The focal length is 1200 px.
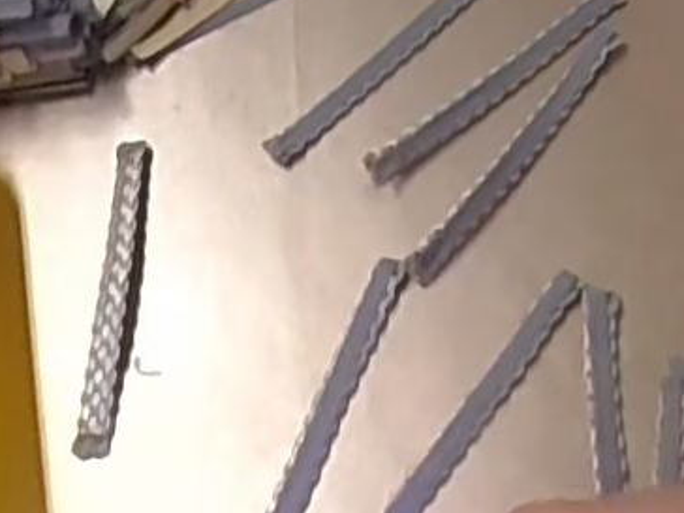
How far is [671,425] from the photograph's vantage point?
43.7 cm

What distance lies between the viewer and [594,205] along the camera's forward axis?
48.5 centimetres

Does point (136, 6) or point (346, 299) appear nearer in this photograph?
point (346, 299)

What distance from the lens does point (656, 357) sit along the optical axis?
454 mm

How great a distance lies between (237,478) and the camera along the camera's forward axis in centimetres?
46.3

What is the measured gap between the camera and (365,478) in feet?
1.487

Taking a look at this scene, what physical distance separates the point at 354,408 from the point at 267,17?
19.8cm

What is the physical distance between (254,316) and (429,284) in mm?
74

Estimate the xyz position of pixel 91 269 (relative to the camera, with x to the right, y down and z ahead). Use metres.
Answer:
(-0.103, 0.005, 0.513)

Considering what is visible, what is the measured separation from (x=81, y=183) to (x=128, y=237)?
41 millimetres

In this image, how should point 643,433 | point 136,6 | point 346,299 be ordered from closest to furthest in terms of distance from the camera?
point 643,433
point 346,299
point 136,6

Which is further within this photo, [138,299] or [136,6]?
[136,6]

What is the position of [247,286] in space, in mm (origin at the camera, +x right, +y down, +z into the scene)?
(-39, 12, 507)

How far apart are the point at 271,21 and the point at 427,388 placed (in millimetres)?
198

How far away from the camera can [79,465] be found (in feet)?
1.561

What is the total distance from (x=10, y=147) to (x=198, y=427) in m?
0.167

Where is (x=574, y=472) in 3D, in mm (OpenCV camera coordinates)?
(88, 81, 447)

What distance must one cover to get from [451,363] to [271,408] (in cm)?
7.3

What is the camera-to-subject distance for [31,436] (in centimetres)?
48.2

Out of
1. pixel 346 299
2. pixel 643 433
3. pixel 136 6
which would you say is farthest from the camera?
pixel 136 6

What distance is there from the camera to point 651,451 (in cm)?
43.5

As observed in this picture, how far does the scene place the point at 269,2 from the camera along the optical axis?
0.567 m

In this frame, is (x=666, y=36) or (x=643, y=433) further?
(x=666, y=36)
